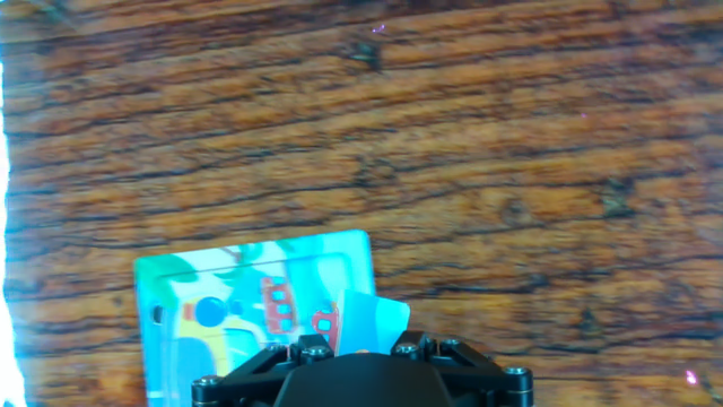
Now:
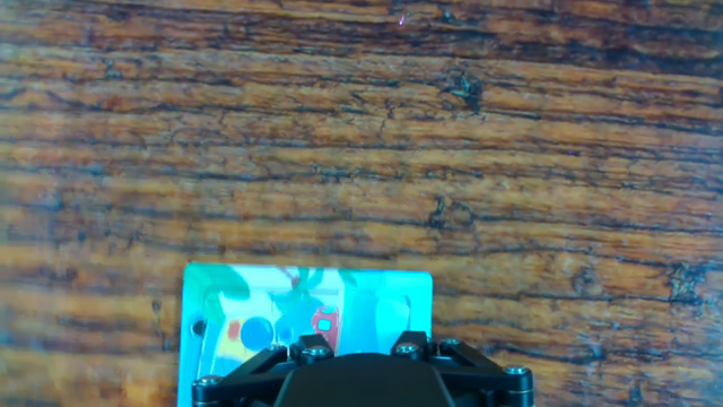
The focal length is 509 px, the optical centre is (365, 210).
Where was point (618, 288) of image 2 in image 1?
[548, 214]
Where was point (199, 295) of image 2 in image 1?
[152, 285]
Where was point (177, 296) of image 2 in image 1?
[133, 289]
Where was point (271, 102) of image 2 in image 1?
[189, 99]
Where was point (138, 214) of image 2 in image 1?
[89, 222]
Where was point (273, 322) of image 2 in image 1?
[224, 299]
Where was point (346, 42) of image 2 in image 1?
[246, 31]
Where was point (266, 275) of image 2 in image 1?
[209, 257]
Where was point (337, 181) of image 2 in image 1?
[261, 160]
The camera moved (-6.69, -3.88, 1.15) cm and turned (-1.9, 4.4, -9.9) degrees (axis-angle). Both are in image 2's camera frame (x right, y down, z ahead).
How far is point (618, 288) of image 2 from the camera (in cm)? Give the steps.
Match in image 1: (548, 214)
Lens distortion: small
Without the rotation = (548, 214) rotated by (1.9, -4.4, 9.9) degrees = (503, 225)
Shift in x = 503 - 618 = -115 px
Pixels from centre = 503 - 365 = 138 px
Depth = (focal length * move right - pixels from centre * move ahead) / shift = (509 * (-6.69) - 138 * 1.15) / (-115) = (-3405.21 - 158.7) / (-115) = -3563.91 / (-115) = 31.0 cm
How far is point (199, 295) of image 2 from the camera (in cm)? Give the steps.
Match in image 1: (152, 285)
Lens distortion: small
Without the rotation = (152, 285) rotated by (1.9, -4.4, 9.9) degrees = (97, 228)
Shift in x = 97 - 199 = -102 px
Pixels from centre = 97 - 365 = -268 px
Depth = (focal length * move right - pixels from centre * move ahead) / shift = (509 * (-6.69) - (-268) * 1.15) / (-102) = (-3405.21 - (-308.2)) / (-102) = -3097.01 / (-102) = 30.4 cm
